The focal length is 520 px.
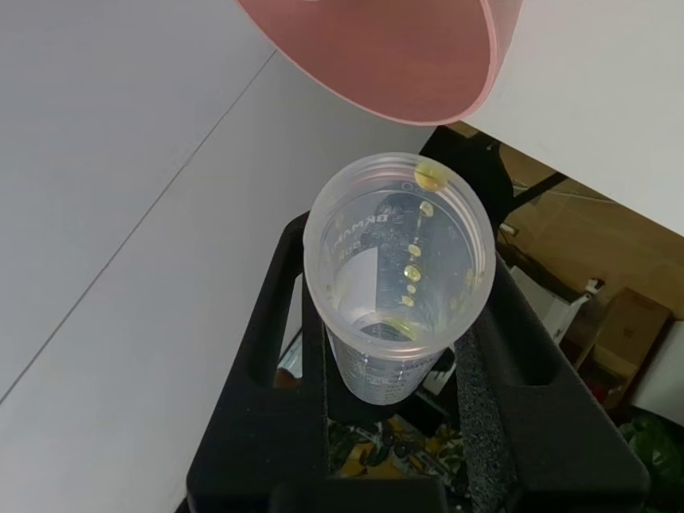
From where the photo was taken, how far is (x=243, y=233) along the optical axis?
52.5cm

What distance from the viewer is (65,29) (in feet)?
0.879

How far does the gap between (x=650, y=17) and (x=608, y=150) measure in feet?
0.338

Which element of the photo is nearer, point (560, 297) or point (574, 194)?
point (574, 194)

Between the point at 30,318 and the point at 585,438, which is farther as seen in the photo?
the point at 30,318

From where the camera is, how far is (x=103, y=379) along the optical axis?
0.451 m

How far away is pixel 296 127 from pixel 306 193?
0.097 meters

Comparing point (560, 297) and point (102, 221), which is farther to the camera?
point (560, 297)

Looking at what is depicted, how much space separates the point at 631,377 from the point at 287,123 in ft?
7.549

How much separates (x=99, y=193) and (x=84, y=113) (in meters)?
0.063

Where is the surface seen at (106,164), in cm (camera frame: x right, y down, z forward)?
(-15.9, -6.2, 34.3)

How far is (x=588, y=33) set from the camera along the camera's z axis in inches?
9.69

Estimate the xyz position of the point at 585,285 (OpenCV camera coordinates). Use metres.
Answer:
(1.152, 0.137, 2.423)

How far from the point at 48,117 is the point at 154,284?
0.192 m

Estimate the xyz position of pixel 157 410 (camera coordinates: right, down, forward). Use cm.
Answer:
(-19.5, 16.3, 54.5)

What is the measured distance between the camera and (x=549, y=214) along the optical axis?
6.789 feet

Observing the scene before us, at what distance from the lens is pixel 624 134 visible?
290 mm

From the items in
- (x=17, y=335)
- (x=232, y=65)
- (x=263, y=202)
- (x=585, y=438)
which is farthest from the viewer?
(x=263, y=202)

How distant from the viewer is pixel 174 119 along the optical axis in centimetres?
37.4

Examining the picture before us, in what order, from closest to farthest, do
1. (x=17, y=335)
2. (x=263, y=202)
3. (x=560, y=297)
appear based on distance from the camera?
(x=17, y=335) → (x=263, y=202) → (x=560, y=297)

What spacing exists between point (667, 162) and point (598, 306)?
2.450 m

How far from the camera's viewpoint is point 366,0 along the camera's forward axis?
269 mm

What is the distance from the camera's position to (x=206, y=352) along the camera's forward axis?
57.4 cm
